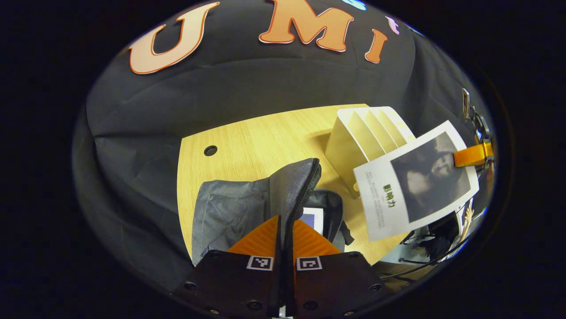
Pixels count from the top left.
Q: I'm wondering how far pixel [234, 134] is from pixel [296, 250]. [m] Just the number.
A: 0.562
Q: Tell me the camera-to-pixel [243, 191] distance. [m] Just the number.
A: 0.379
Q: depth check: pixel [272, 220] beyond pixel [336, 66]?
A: No
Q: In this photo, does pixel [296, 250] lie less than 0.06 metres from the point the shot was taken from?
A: No
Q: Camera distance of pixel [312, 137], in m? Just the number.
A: 0.568
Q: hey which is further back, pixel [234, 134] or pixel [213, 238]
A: pixel [234, 134]
